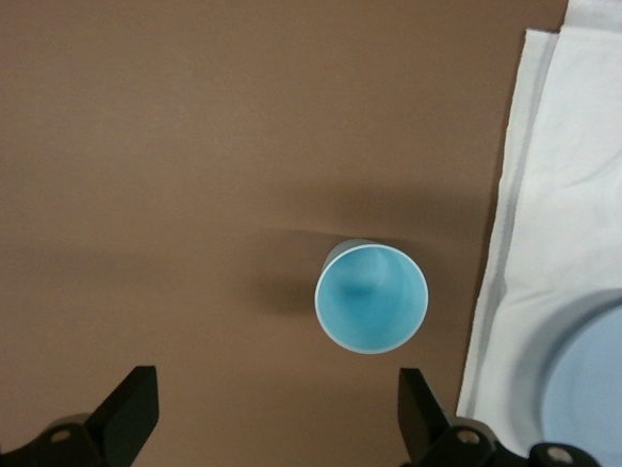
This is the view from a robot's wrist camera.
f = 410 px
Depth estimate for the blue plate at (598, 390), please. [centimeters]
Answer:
The depth is 37.6 cm.
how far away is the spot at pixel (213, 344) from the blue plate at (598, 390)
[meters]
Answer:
0.351 m
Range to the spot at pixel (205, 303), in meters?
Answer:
The depth is 0.362 m.
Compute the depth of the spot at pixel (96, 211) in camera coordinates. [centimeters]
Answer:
Roughly 34.6 cm from the viewpoint.
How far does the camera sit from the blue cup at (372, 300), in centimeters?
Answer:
Its depth is about 36.1 cm.
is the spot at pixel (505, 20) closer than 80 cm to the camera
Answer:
Yes.
